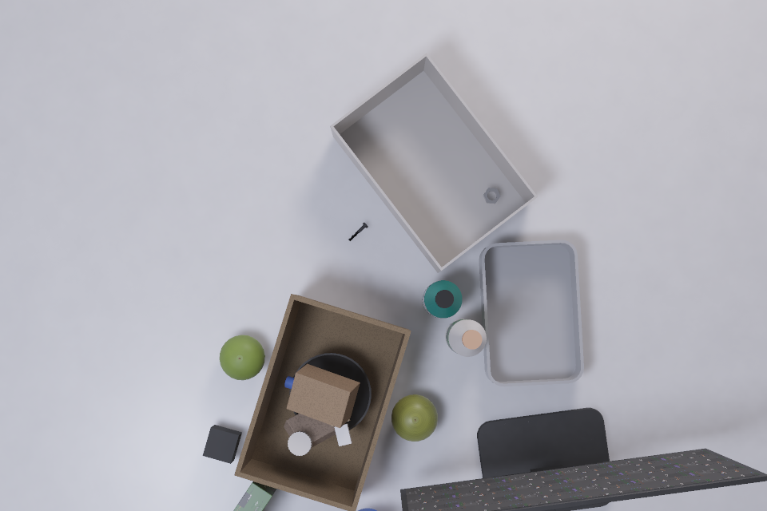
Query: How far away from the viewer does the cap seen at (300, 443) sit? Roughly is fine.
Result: 190 centimeters
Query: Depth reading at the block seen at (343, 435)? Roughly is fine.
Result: 192 centimeters
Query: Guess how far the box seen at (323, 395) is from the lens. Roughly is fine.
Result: 186 centimeters
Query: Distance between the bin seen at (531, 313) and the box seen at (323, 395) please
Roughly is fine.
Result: 41 centimeters
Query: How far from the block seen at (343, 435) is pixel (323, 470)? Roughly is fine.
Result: 12 centimeters
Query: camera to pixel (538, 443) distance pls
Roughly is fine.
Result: 201 centimeters
